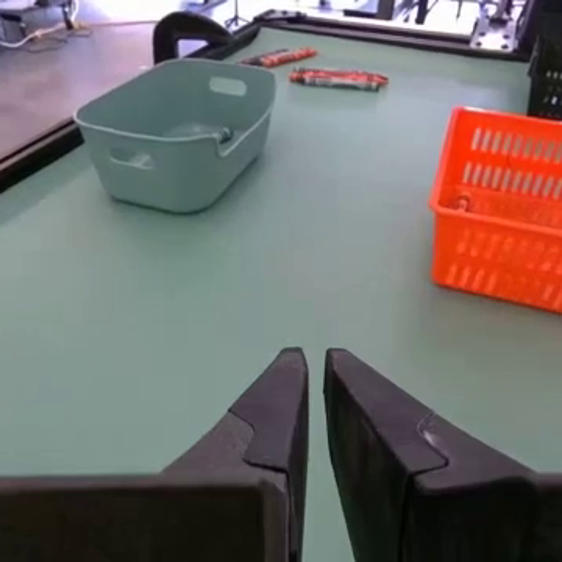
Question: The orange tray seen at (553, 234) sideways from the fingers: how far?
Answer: Best guess: 13.6 cm to the right.

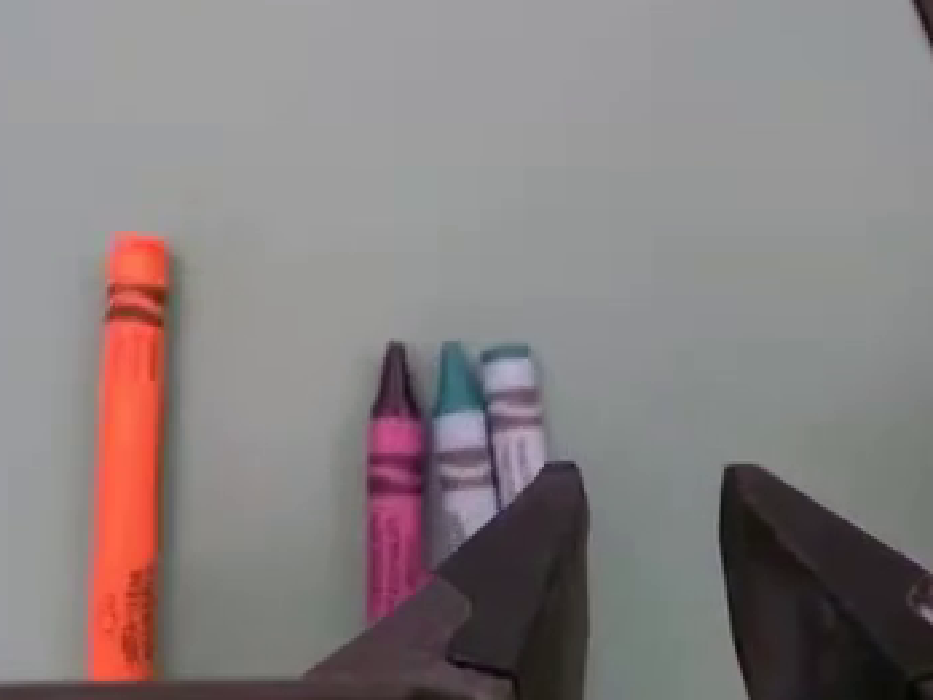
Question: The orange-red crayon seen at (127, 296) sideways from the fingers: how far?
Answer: Best guess: 8.6 cm to the left.

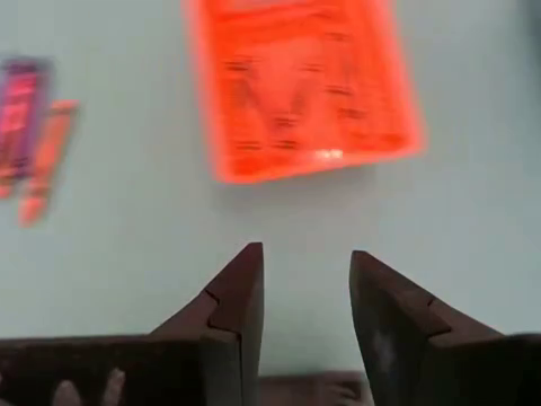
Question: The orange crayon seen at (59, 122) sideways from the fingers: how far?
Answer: Best guess: 16.1 cm to the left.

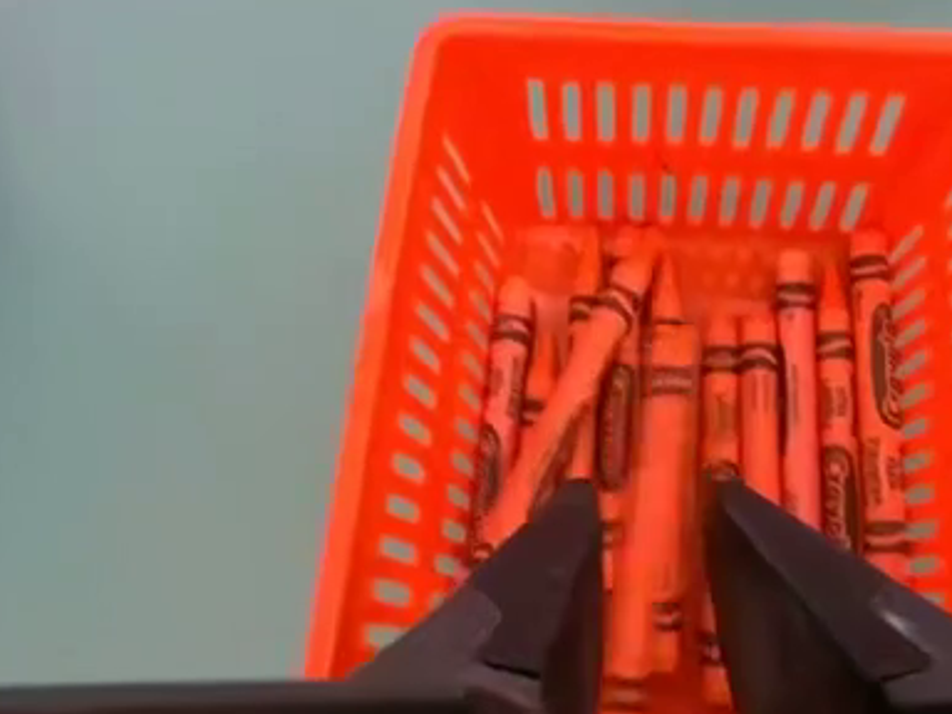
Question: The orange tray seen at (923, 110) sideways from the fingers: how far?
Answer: Best guess: 5.8 cm to the right.

